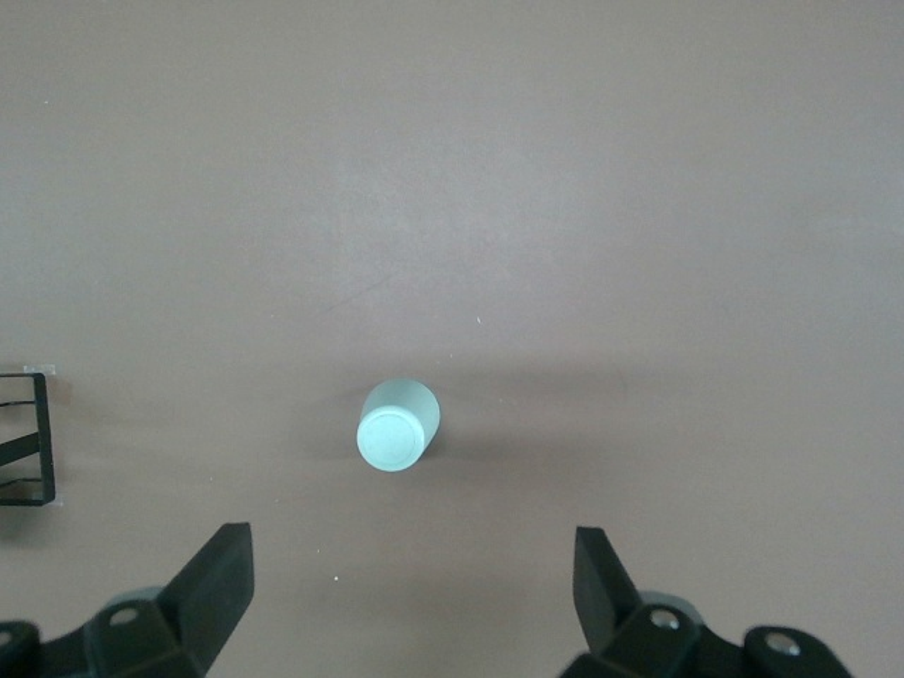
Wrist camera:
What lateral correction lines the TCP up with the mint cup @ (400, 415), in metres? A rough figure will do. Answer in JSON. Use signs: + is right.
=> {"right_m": -0.03}
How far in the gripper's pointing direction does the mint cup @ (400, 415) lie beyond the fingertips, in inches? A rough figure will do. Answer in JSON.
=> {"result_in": 11}
